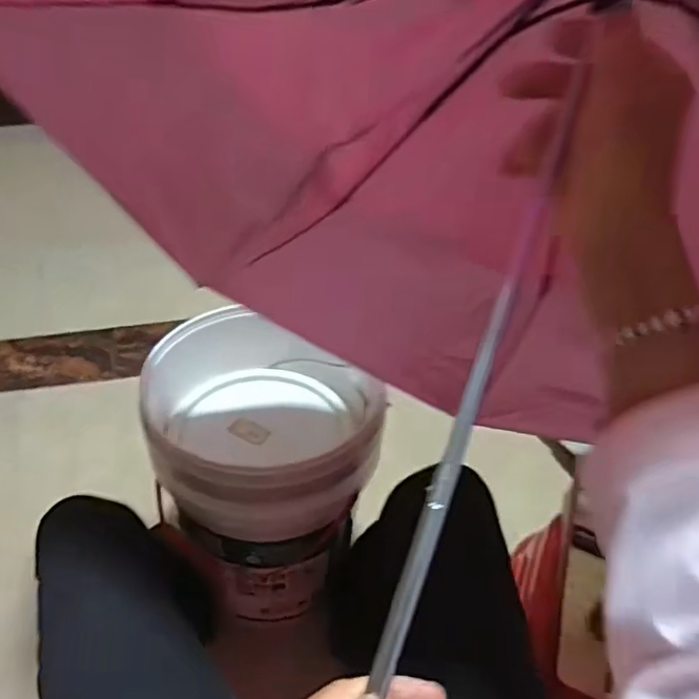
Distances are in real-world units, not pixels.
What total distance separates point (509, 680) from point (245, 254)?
50.1 cm

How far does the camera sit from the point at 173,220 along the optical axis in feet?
2.27

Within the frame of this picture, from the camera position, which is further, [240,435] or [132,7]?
[240,435]

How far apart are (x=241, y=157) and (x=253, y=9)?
15.1 centimetres

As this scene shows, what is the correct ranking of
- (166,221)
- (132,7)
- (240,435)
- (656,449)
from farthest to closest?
(240,435) > (166,221) > (132,7) > (656,449)

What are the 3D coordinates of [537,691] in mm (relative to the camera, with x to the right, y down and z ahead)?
(153, 289, 523)

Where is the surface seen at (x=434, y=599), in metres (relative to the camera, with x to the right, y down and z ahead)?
(0.077, 0.241, 0.592)

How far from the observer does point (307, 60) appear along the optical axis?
0.58 metres

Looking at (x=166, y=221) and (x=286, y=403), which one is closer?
(x=166, y=221)

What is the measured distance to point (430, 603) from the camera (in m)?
0.59

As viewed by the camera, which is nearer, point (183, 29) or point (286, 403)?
point (183, 29)

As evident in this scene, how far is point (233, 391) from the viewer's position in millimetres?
884

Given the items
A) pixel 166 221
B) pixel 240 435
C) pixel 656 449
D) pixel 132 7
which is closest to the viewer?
pixel 656 449

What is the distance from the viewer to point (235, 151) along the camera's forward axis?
0.66m

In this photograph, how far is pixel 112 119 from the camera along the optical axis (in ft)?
2.05

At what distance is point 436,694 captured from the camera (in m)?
0.28

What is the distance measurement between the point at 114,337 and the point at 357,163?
0.96 metres

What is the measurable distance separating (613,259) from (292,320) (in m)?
0.46

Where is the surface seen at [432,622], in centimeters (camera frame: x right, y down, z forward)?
(7.4, 25.8, 57.8)

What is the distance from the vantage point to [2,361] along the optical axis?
1.32m

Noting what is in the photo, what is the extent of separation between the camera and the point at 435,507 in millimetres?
298

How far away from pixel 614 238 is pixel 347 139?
335 mm

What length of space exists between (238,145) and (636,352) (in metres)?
0.46
